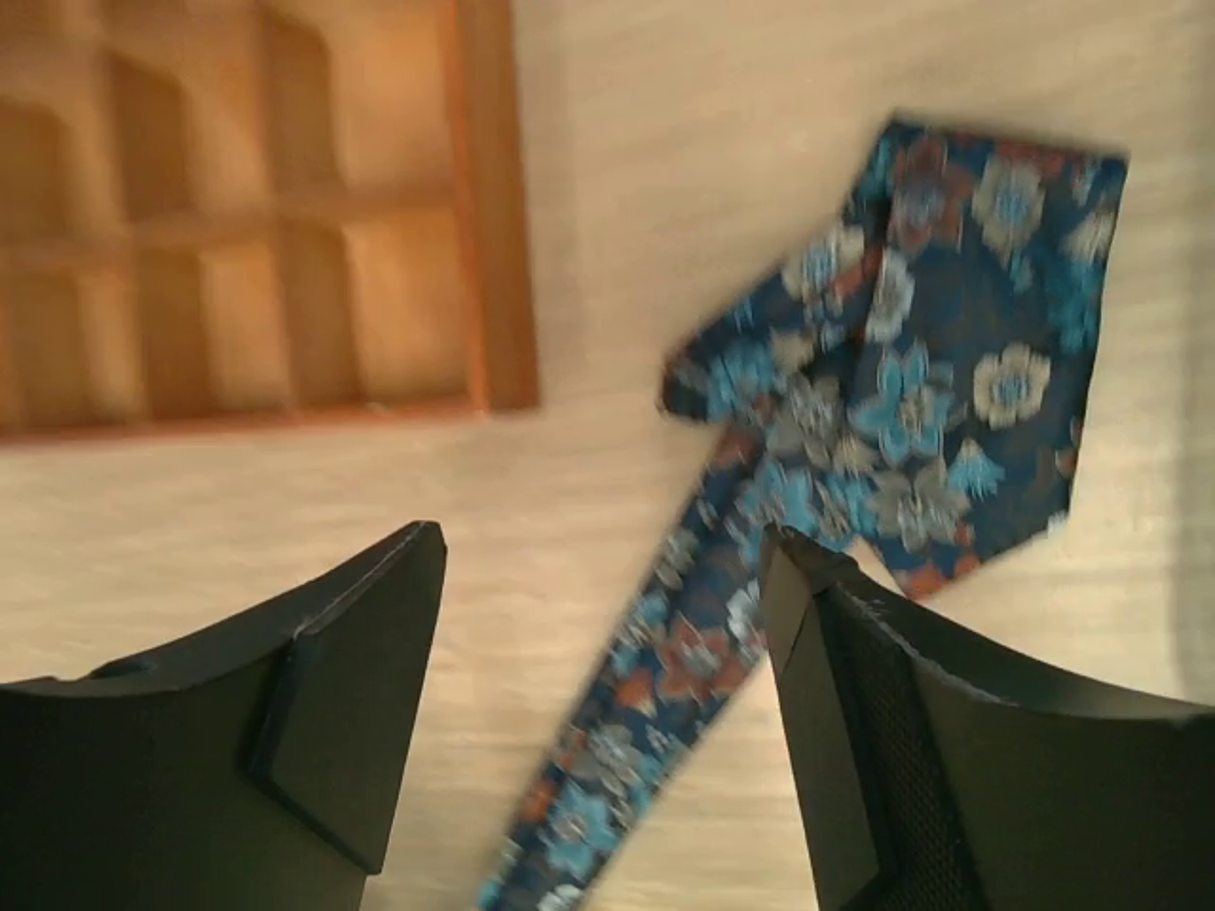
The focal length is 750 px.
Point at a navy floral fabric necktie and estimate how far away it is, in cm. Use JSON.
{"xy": [897, 384], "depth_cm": 25.6}
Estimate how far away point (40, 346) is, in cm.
36.2
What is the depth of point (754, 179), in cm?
27.9
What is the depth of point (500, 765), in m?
0.340
